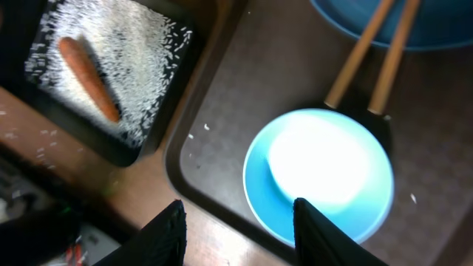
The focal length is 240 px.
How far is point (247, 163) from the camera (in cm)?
21.8
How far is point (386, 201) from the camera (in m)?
0.184
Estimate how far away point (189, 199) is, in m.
0.272
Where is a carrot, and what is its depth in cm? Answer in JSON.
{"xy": [75, 55], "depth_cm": 29.7}
